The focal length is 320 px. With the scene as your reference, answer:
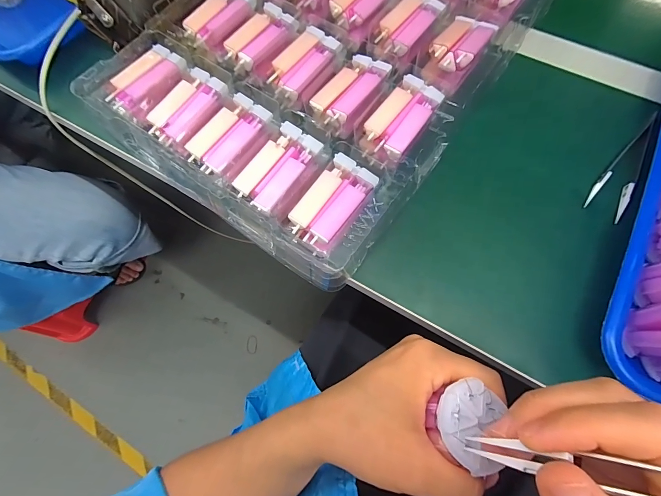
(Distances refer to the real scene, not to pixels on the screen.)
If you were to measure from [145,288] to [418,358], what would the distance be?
1.078 metres

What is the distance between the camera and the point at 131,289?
1.024 m

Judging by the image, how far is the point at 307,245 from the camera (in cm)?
25.0

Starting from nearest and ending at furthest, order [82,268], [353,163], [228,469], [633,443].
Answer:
1. [633,443]
2. [228,469]
3. [353,163]
4. [82,268]

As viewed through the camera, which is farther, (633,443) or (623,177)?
(623,177)

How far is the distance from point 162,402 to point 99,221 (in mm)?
693

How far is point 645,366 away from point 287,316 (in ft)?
2.848

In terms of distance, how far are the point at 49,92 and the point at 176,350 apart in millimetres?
861

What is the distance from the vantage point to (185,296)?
3.402 ft

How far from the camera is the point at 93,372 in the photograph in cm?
104.4

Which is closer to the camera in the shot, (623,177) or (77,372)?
(623,177)

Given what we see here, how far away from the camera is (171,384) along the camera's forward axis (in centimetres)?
99.9

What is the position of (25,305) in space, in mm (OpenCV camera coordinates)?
(-638, 121, 674)

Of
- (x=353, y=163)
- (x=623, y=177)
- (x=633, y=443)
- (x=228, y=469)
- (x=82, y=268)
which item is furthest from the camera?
(x=82, y=268)

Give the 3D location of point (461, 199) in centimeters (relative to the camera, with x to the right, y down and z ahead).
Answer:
(11.4, -4.3, 28.1)

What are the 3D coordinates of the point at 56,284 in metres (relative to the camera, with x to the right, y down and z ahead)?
(-0.560, 0.075, 0.658)

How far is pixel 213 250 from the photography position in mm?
1040

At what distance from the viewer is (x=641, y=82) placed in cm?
32.3

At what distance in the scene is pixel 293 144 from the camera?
26.3 cm

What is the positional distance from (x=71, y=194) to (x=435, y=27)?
612mm

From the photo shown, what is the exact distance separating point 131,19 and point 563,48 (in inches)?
17.25

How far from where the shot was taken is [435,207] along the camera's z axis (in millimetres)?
281

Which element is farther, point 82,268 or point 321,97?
point 82,268
